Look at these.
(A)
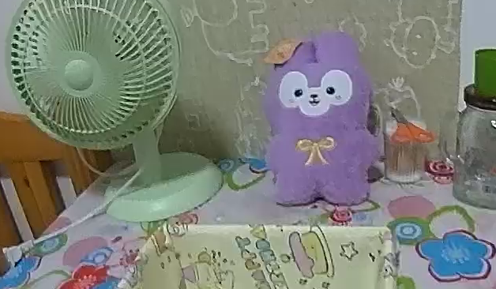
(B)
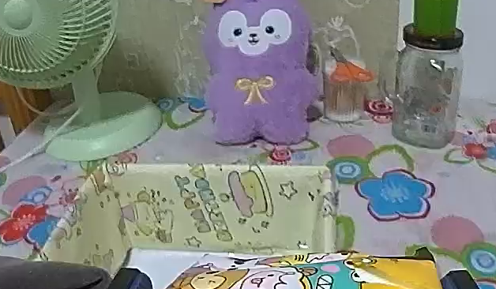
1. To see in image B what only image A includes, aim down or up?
up
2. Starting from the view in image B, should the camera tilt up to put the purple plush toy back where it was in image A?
yes
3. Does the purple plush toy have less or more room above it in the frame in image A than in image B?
more
